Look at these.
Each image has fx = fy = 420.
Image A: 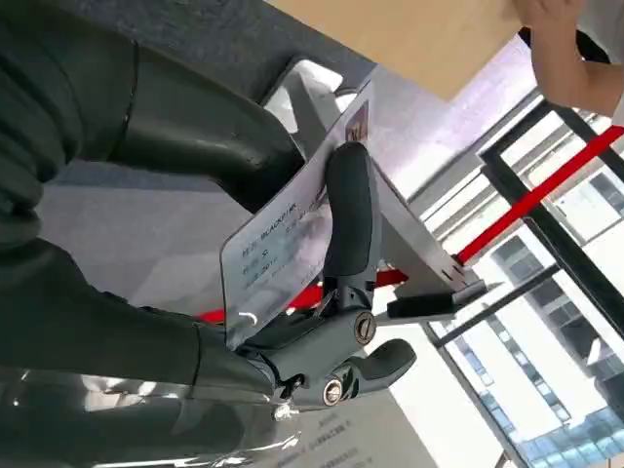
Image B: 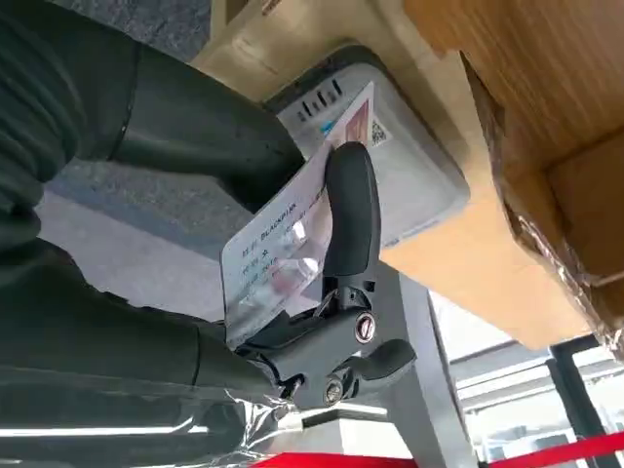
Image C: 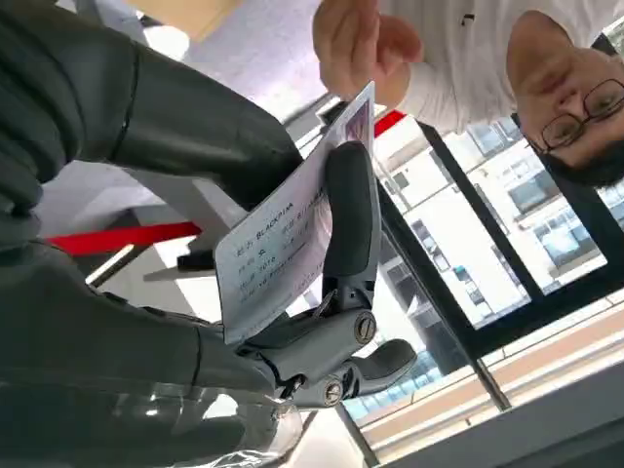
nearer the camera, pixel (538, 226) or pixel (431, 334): pixel (538, 226)
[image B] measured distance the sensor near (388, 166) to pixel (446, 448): 1.18 meters
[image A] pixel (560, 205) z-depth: 3.34 meters
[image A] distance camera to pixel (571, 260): 3.07 meters
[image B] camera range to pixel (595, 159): 0.15 meters
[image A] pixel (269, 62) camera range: 1.46 meters
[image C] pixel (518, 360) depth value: 3.44 meters
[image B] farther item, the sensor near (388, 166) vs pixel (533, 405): pixel (533, 405)
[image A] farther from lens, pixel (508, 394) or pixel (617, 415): pixel (508, 394)
